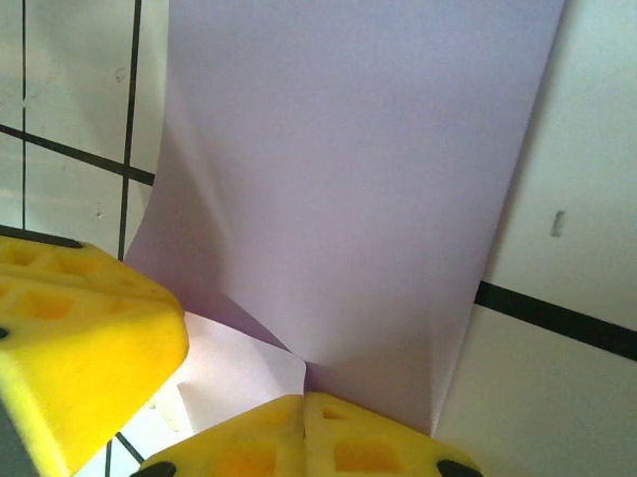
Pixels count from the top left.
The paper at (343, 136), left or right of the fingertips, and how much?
0.3 inches to the right
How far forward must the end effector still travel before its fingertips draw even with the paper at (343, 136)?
~0.7 inches
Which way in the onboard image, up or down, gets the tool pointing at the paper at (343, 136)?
Up
